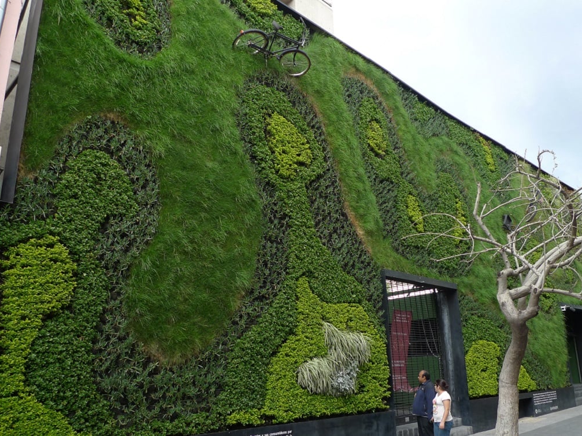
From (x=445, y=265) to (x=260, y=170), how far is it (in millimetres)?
5860

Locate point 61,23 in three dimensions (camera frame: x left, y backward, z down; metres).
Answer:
(3.09, -6.81, -2.63)

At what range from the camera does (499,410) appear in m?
7.74

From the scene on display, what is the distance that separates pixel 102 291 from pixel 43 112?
7.80ft

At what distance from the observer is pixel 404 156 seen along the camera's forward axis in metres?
12.1

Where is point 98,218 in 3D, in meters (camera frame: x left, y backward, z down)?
(2.44, -6.38, 0.01)

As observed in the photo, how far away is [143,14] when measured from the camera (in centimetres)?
787

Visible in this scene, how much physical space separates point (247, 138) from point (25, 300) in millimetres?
4350

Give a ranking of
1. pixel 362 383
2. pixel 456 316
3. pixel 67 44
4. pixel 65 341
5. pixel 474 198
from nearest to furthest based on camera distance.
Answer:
pixel 65 341, pixel 67 44, pixel 362 383, pixel 456 316, pixel 474 198

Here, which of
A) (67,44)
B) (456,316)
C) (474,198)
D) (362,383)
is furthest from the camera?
(474,198)

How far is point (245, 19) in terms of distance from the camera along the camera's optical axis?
9558 millimetres

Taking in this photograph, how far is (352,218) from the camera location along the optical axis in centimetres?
997

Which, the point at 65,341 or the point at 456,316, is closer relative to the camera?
the point at 65,341

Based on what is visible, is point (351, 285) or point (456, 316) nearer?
point (351, 285)

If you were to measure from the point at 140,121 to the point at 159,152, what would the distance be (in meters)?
0.52

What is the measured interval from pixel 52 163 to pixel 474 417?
33.4ft

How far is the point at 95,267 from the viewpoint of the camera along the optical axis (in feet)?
20.2

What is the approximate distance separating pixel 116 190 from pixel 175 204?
2.85 ft

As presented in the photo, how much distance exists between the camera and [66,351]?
566cm

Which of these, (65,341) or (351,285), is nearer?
(65,341)

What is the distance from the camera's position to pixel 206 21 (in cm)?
863

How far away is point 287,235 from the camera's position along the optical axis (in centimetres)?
860

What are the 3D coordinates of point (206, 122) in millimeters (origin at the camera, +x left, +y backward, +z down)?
(1347, -7928, -1526)
